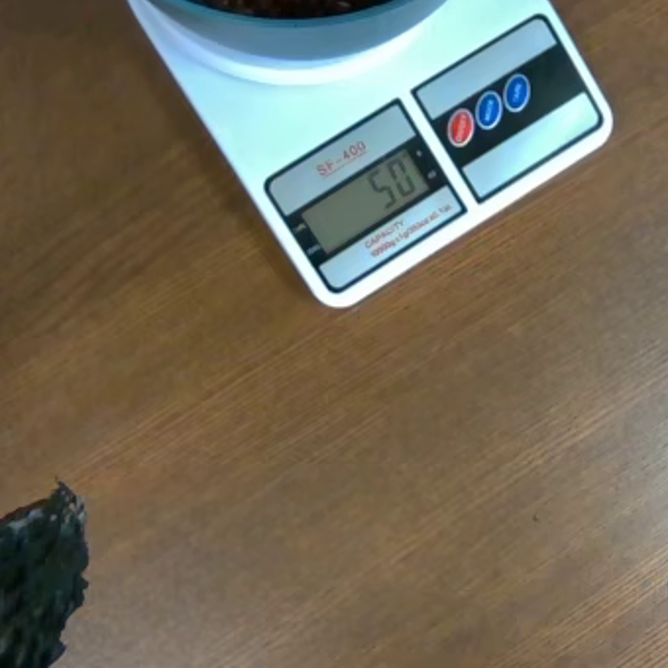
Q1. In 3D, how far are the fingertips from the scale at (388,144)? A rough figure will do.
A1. ~20 centimeters

